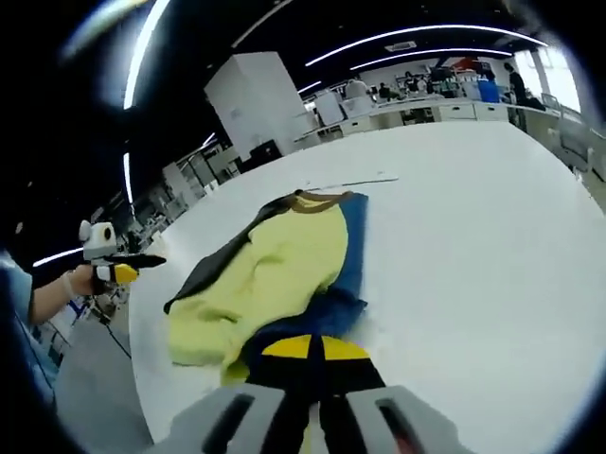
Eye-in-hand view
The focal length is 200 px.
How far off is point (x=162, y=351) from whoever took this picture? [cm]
It's roughly 22.7 cm from the lens.
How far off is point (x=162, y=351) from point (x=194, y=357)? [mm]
I'd say 119 mm.
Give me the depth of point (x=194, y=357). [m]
0.187 m, roughly.
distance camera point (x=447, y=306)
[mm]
I'd say 135 mm.
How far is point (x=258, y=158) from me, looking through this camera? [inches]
It's 104.7 in away.
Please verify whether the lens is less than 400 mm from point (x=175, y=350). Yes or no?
yes
